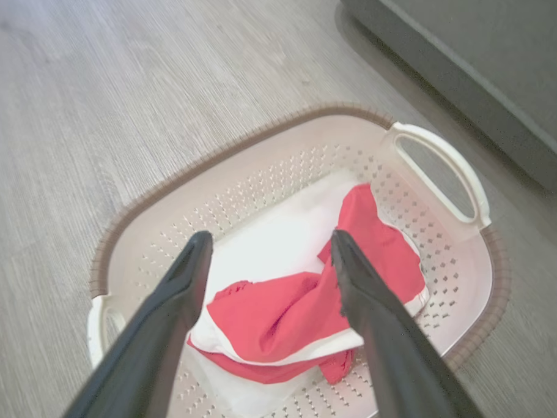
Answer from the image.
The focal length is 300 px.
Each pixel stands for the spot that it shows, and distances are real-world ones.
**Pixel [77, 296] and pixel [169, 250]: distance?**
17.8 centimetres

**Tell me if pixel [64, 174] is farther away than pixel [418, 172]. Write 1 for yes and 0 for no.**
1

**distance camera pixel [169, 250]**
28.5 centimetres

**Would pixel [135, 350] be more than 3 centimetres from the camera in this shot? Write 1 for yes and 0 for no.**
1

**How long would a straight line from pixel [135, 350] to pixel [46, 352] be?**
39.4 centimetres

